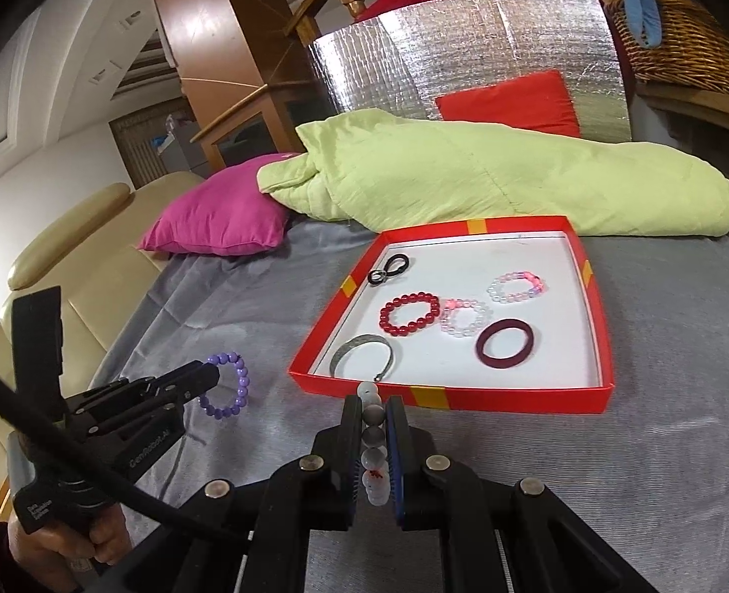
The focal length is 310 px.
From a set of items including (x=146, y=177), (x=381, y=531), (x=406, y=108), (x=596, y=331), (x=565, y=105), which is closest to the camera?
(x=381, y=531)

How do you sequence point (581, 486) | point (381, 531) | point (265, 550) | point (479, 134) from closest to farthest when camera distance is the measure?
point (265, 550) → point (581, 486) → point (381, 531) → point (479, 134)

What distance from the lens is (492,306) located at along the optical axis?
0.273 meters

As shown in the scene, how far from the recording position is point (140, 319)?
0.565m

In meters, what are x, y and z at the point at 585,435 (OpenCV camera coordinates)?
(0.144, 0.086, 0.145)

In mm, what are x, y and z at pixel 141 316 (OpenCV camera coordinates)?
(-515, 34, 569)

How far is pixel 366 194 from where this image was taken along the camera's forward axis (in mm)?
455

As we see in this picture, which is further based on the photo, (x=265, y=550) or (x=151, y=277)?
(x=151, y=277)

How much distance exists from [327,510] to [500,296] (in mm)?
266

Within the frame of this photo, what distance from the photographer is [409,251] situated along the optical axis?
0.423m

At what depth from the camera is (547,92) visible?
0.605 m

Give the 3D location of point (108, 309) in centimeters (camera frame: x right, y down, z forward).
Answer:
(-61.7, 1.4, 54.6)

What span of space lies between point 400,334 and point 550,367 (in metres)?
0.142

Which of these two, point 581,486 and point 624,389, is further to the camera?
point 624,389

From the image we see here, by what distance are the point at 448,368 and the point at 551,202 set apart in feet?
0.923

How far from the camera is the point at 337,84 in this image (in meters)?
0.895

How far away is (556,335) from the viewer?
8.52 inches

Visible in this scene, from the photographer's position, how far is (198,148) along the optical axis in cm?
356.7

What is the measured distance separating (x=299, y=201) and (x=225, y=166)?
737mm

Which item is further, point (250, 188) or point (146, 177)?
point (146, 177)

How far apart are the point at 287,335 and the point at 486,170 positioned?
34.4cm

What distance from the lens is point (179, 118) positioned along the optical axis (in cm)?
330.6

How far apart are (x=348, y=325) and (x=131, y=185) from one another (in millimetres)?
4745
